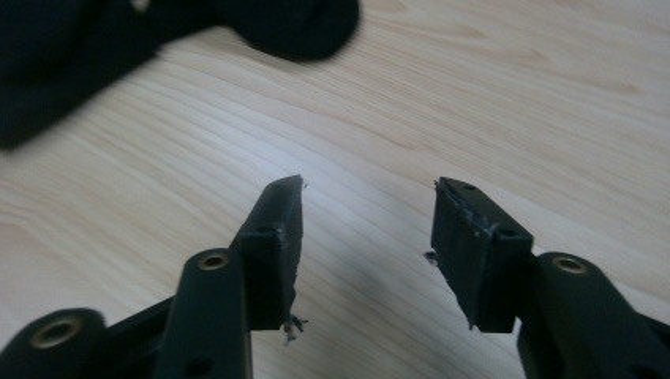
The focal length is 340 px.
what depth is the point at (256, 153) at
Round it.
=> About 16 centimeters
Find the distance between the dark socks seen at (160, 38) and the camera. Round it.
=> About 19 centimeters
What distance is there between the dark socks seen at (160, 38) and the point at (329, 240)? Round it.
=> About 15 centimeters
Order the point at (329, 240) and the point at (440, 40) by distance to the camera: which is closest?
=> The point at (329, 240)
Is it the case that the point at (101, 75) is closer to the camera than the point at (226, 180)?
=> No
